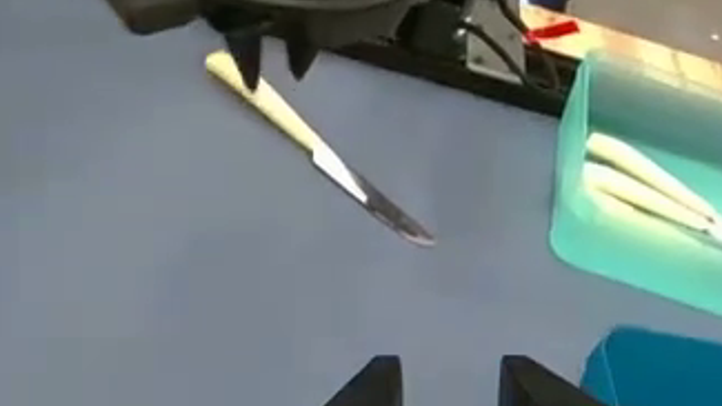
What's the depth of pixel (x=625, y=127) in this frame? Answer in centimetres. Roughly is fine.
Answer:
59 centimetres
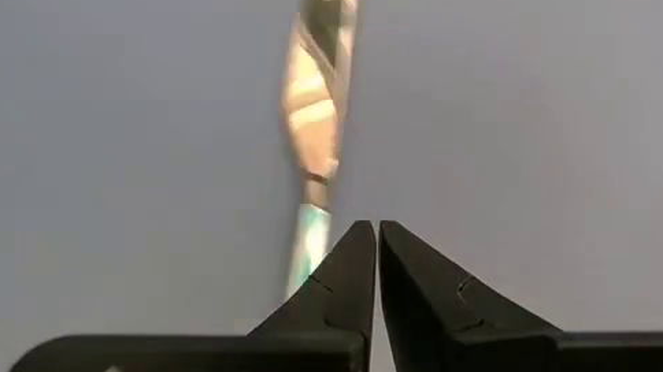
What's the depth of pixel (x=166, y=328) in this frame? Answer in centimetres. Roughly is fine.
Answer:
15 centimetres
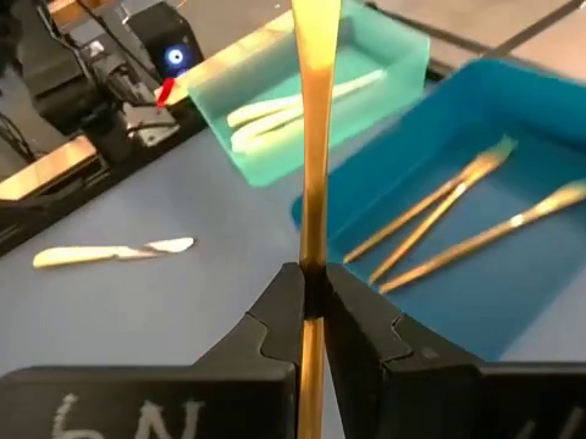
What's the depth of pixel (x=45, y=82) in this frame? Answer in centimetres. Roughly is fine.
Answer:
42 centimetres
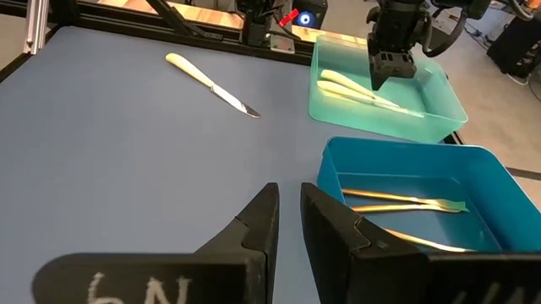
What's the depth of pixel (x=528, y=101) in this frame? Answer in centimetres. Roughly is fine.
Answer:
249 centimetres
